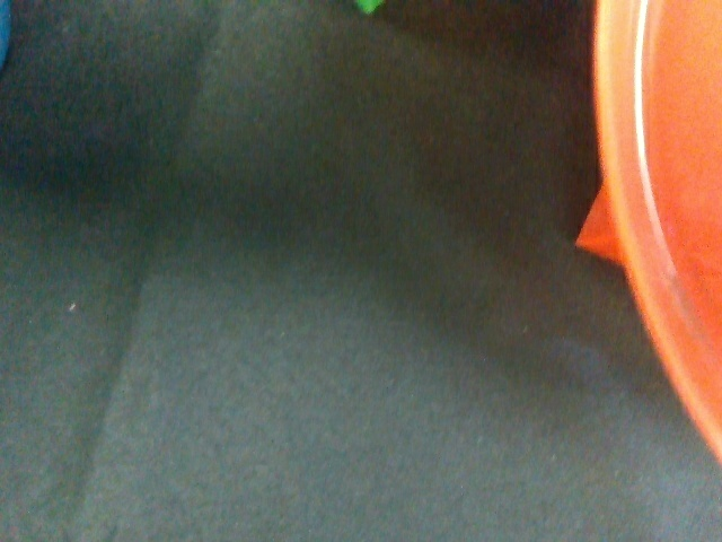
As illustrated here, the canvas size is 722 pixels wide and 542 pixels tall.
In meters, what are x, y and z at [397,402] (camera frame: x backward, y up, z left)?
(-0.201, -0.038, -0.010)

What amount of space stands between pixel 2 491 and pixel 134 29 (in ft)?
0.464

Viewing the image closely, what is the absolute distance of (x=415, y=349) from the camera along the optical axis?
201mm

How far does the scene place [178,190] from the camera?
0.666ft

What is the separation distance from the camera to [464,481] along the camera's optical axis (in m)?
0.201

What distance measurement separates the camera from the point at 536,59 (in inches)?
7.90

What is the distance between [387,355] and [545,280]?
5.1 centimetres

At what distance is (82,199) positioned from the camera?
20.4cm

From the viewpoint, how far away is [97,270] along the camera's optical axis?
20.4cm

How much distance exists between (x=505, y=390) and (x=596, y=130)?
0.262 feet

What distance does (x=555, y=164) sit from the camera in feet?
0.658

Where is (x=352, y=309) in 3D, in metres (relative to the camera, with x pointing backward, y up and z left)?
(-0.202, -0.011, 0.003)

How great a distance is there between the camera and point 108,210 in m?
0.203

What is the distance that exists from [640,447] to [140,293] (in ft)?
0.499

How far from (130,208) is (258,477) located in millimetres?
88

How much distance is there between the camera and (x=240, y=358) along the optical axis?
20.2cm

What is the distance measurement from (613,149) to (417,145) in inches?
4.06

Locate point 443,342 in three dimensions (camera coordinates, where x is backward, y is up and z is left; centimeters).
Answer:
(-20.1, -2.1, -2.4)
